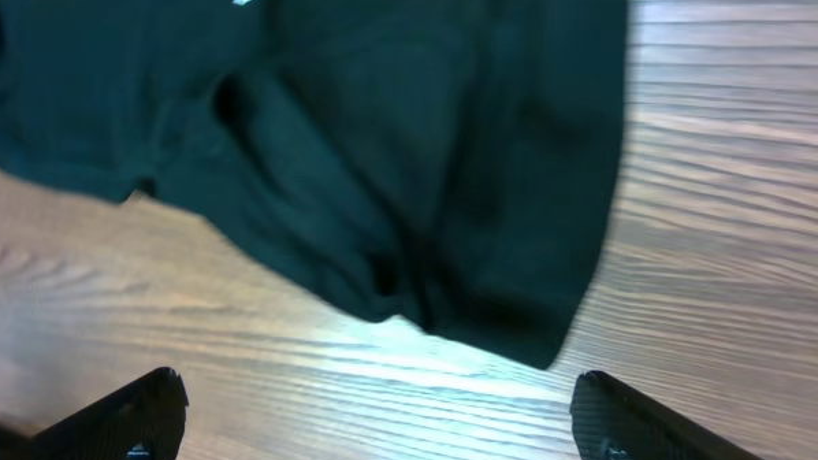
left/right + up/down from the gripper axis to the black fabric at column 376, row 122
left: 0.2cm / up: 2.4cm
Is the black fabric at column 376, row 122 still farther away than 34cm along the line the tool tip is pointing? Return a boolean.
false
